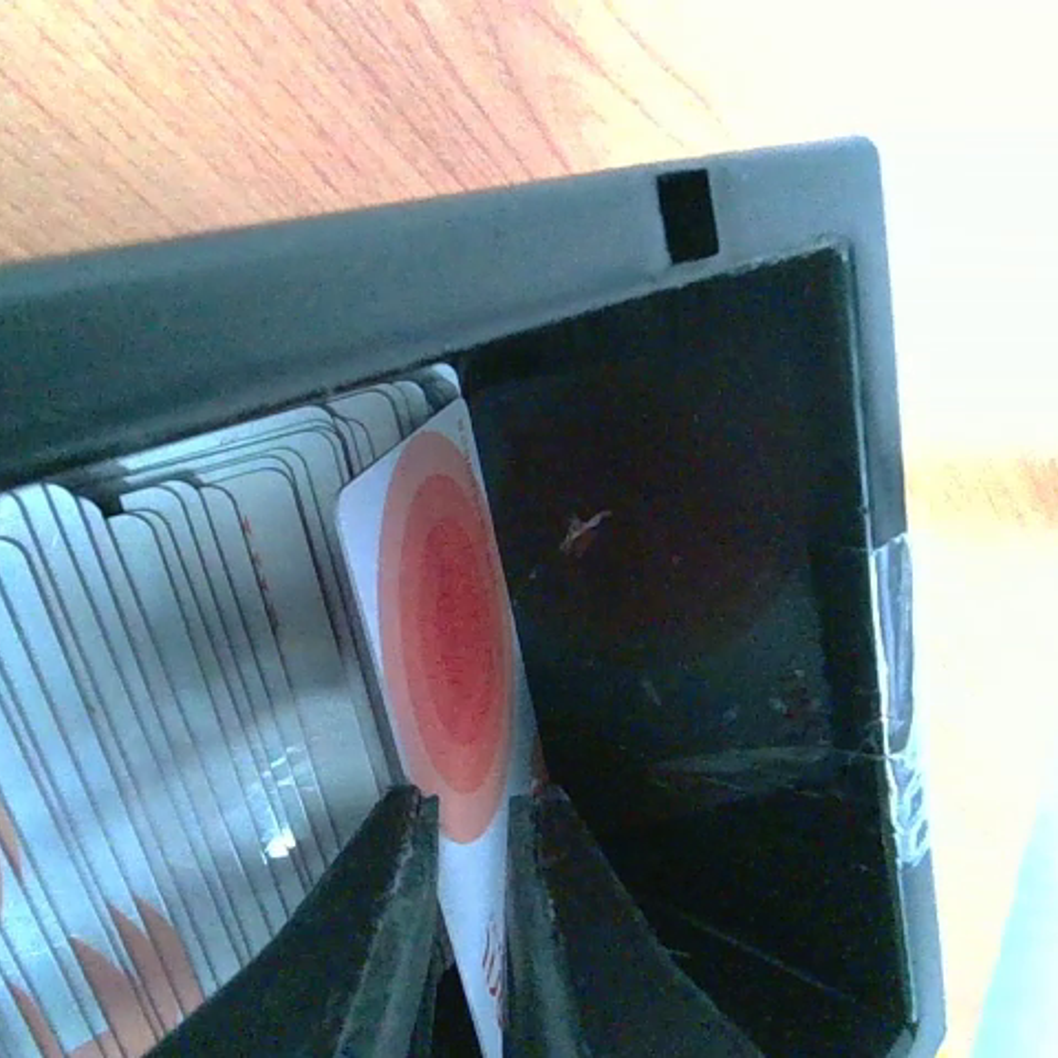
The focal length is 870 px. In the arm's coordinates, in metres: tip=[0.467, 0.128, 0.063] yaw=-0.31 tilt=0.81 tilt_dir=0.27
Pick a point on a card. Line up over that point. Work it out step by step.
Card: at (415, 519)
Where the gripper would land: (284, 725)
Error right in the image ~ 0.024 m
Error up in the image ~ 0.030 m
Image right, in the arm's axes = (cos(yaw), sin(yaw)) = (cos(-0.31), sin(-0.31)) = (0.952, -0.305)
Image up, in the arm's axes = (-sin(yaw), cos(yaw)) = (0.305, 0.952)
Move = error right * image right + error up * image up = 0.024 * (0.952, -0.305) + 0.030 * (0.305, 0.952) = (0.032, 0.021) m
Target = tip + move = (0.467, 0.128) + (0.032, 0.021) = (0.499, 0.149) m
Length of the move = sqrt(0.032**2 + 0.021**2) = 0.038 m
Lined up before moving (within 0.02 m)? 0.038 >= 0.02, so no
